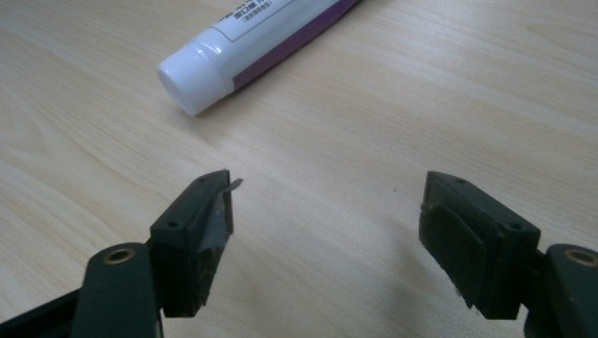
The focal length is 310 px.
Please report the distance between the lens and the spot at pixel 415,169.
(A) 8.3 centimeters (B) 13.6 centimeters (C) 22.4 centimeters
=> B
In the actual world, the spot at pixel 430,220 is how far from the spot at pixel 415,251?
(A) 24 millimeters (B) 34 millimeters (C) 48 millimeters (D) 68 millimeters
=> B
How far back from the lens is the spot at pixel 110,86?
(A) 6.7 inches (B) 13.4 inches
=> A
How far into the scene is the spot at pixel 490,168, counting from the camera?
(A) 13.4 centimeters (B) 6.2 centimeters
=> A
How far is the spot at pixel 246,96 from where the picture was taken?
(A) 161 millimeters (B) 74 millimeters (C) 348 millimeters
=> A
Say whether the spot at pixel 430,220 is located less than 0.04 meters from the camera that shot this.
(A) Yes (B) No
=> B
